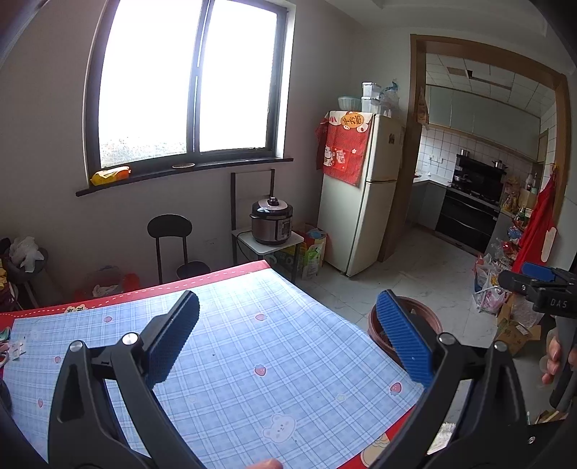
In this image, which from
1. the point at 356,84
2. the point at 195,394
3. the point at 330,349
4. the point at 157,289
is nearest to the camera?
the point at 195,394

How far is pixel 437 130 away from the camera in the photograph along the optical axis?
2785mm

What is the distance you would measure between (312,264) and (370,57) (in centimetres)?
208.5

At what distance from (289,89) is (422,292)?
2077 millimetres

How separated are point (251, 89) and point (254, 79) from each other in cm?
8.3

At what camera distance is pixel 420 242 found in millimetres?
2635

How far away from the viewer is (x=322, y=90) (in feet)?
5.405

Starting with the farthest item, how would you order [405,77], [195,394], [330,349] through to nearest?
[405,77], [330,349], [195,394]

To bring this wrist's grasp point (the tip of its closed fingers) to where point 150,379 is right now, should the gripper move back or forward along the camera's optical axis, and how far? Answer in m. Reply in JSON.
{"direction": "back", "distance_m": 0.073}

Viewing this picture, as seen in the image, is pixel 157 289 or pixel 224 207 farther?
pixel 224 207

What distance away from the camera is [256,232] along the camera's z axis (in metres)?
1.455

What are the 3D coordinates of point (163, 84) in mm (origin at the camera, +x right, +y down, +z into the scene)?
(-791, -924, 1001)

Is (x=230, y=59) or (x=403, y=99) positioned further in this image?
(x=403, y=99)

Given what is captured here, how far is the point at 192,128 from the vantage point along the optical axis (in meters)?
1.259

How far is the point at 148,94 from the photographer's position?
96.9 centimetres

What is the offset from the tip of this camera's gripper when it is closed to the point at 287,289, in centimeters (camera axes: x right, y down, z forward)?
(-0.5, 13.7, 51.3)

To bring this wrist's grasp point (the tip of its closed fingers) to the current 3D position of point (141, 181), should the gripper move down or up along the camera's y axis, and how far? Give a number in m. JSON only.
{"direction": "up", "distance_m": 0.324}

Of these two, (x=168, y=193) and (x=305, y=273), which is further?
(x=305, y=273)

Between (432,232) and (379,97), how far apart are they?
2.386m

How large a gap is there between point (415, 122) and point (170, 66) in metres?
1.999

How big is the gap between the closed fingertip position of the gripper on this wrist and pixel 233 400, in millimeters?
370

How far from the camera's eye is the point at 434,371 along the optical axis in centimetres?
5.8

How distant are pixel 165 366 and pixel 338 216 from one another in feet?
5.982

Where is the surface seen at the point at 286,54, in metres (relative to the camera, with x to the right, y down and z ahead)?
(-0.023, -1.407, 1.355)

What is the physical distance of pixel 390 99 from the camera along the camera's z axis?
4.555 feet

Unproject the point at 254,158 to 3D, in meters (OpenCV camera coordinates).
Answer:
(-0.272, -0.565, 1.652)

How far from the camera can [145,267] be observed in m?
1.256
